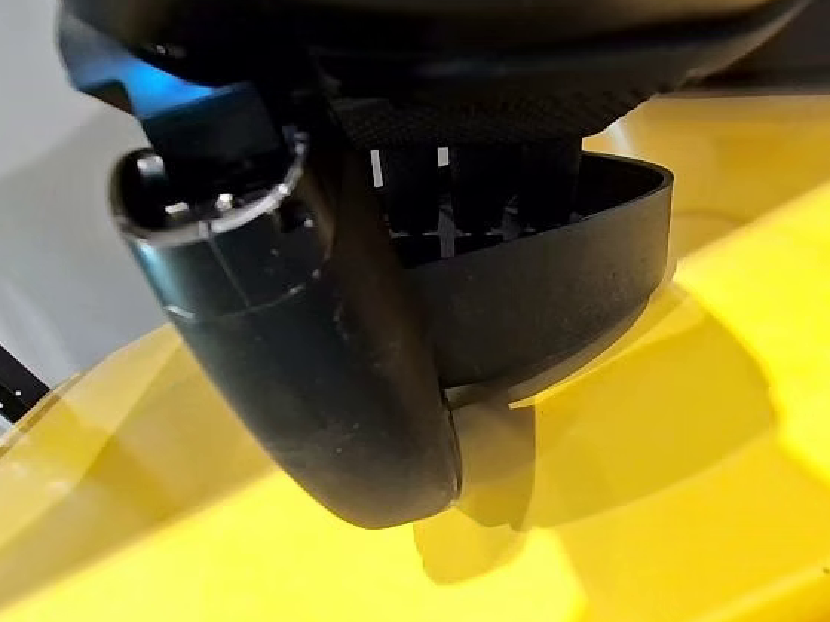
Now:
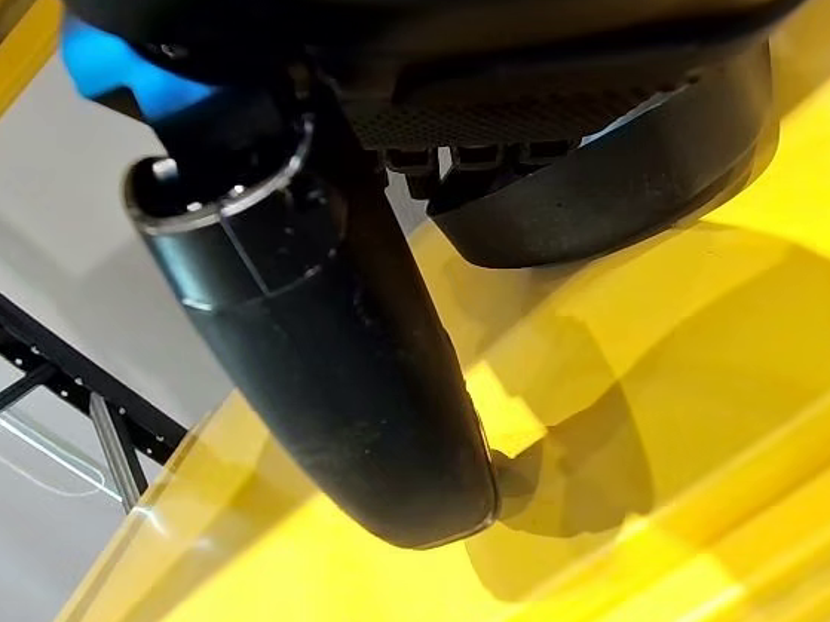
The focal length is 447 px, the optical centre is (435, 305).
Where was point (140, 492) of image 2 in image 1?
out of view
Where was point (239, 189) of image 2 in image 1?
moved
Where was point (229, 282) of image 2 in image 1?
on the gripper
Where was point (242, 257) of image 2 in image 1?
on the gripper
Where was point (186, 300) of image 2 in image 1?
on the gripper
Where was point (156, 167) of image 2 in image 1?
on the gripper
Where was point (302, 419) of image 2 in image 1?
on the gripper
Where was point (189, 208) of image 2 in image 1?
on the gripper
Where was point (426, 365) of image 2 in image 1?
on the gripper
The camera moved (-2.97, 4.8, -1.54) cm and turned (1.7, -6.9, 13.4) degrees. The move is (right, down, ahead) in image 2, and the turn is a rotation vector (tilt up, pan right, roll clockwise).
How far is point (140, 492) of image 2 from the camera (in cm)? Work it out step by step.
In image 1: out of view, so can't triangulate
Estimated depth ≈ 51.2 cm
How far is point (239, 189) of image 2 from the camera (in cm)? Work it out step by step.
In image 1: it moved, so can't triangulate
Estimated depth ≈ 5.3 cm
